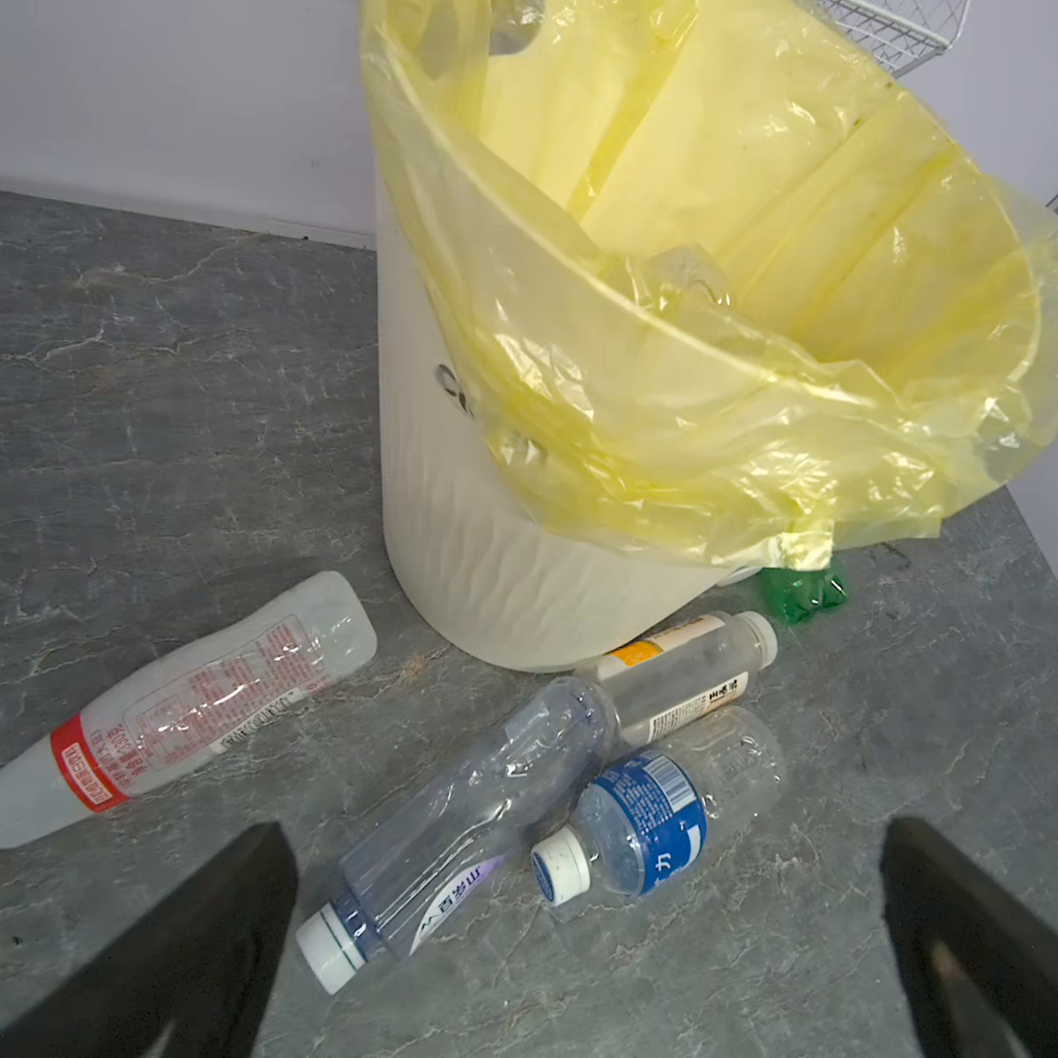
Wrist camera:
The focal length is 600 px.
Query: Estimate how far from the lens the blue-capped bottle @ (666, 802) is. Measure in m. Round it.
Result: 0.33
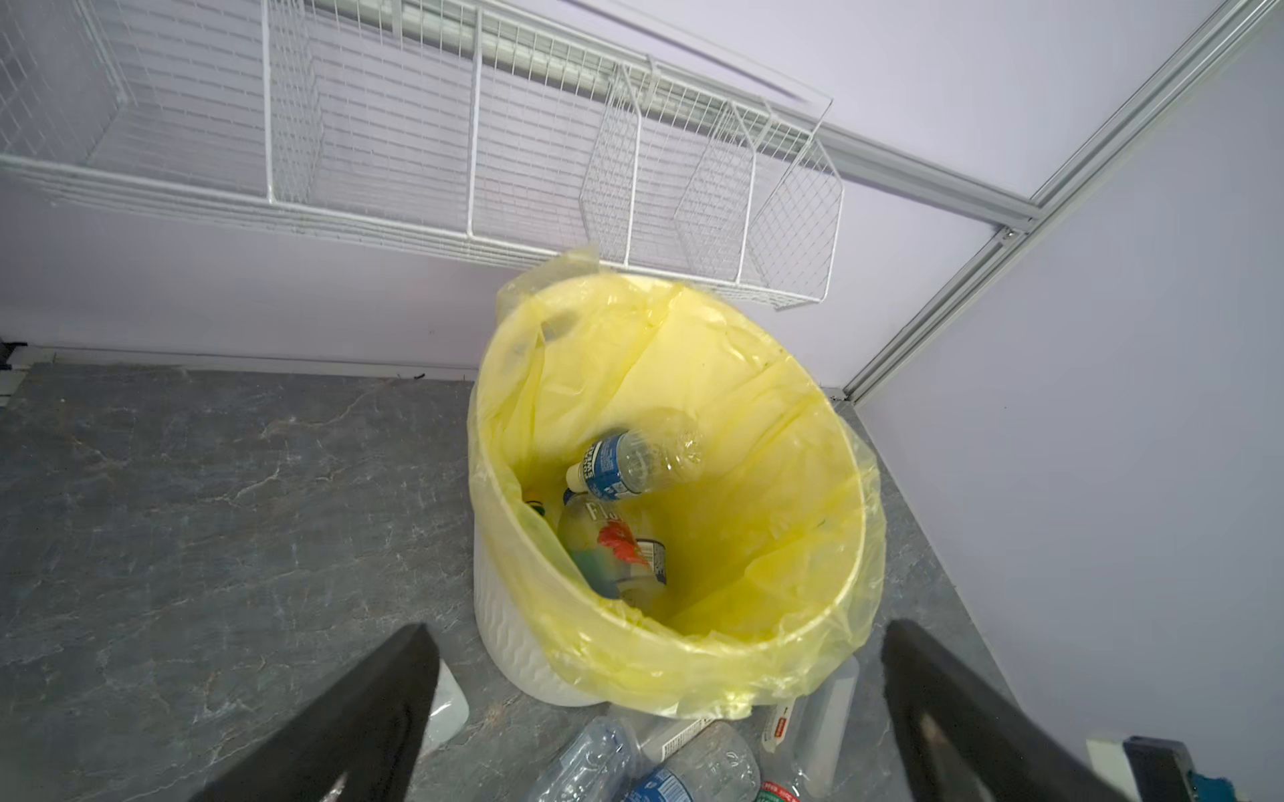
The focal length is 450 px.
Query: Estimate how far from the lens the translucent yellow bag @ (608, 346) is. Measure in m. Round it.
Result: 0.39
